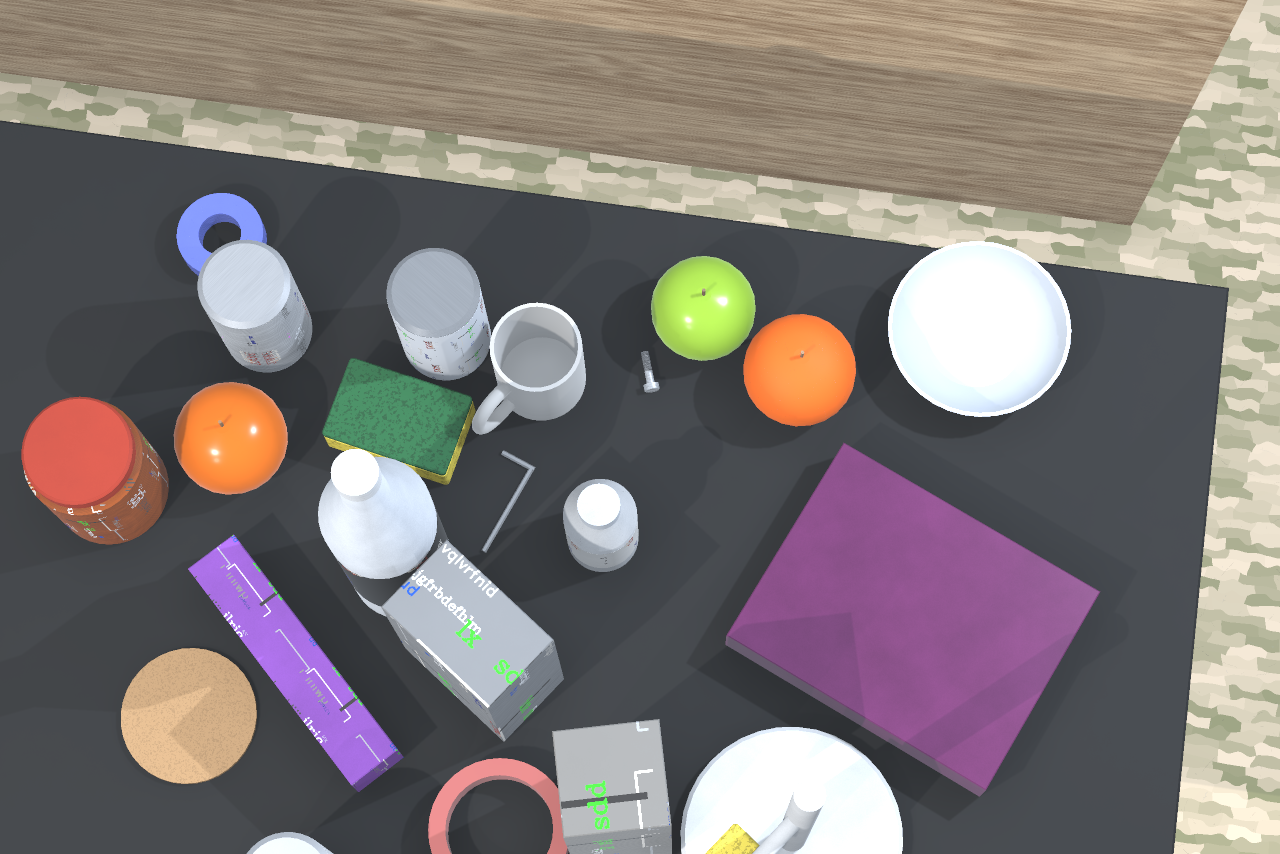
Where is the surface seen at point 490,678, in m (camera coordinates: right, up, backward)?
(-0.099, -0.166, -1.750)

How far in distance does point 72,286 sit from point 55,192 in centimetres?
7.7

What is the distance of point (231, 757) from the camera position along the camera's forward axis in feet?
6.242

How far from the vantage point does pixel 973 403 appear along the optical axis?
1947 millimetres

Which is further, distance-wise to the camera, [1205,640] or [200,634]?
[1205,640]

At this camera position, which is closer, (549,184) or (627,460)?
(627,460)

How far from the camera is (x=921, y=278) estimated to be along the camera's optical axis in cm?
196.3

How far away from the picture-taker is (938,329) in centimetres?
197.5

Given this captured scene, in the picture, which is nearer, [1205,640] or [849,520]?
[849,520]

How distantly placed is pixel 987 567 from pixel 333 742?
0.480 m

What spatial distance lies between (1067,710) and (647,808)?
383 mm

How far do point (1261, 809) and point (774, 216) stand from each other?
761mm

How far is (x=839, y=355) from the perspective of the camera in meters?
1.905

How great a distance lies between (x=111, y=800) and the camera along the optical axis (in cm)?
190.0

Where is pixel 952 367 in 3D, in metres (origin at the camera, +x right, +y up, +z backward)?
(0.232, 0.044, -1.967)

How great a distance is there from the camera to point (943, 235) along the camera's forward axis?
8.880 feet

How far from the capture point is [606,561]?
190.0cm
